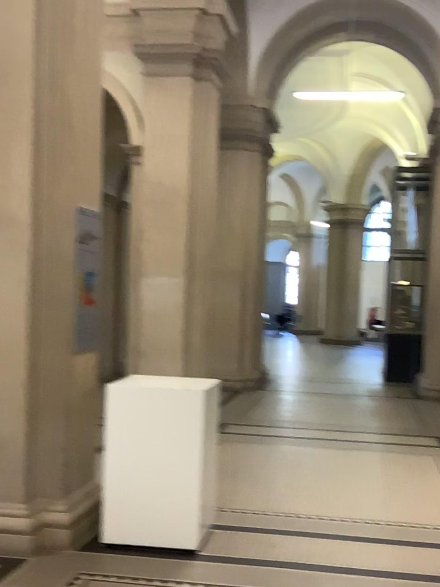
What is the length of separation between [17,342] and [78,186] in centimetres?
104

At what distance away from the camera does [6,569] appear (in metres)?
4.20

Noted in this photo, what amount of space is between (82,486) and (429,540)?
222cm

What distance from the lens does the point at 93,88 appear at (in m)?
4.92

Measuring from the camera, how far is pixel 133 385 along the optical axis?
468cm

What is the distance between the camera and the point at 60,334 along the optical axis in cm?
480

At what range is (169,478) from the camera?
4.61 meters

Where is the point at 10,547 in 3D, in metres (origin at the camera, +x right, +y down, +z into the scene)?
(-1.22, 1.48, 4.46)

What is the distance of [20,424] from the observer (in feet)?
15.1

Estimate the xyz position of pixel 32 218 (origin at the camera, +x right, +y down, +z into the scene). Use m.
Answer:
(-1.10, -0.44, 4.60)

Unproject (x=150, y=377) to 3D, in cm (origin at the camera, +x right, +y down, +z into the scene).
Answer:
(-43, 52, 477)

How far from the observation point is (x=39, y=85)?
4.62 metres

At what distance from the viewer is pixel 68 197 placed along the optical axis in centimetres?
480

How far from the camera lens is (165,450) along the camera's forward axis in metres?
4.61
